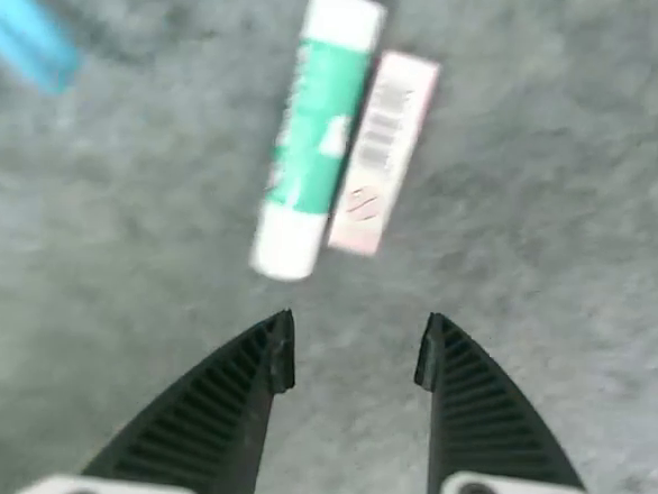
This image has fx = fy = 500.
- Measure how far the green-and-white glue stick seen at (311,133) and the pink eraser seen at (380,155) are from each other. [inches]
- 0.9 inches
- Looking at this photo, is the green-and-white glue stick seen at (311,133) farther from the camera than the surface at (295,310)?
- No
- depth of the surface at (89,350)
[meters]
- 0.183 meters
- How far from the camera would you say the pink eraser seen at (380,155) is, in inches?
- 6.2 inches
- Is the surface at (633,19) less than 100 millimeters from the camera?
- No
